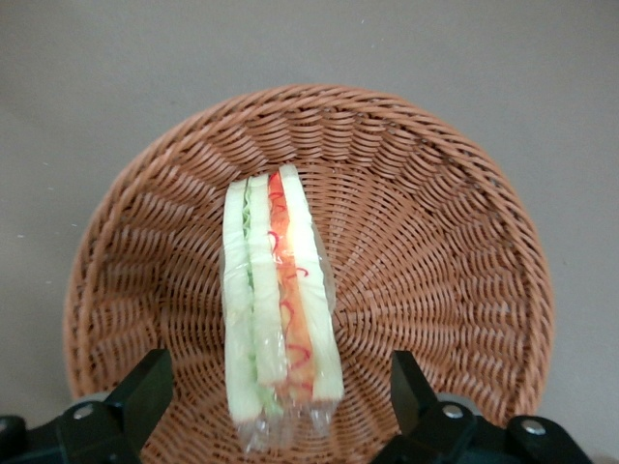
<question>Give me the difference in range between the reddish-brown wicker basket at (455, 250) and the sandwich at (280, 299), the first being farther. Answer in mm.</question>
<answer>94 millimeters</answer>
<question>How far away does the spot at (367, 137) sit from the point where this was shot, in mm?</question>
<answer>239 millimeters</answer>
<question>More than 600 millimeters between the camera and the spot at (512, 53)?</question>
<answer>nope</answer>
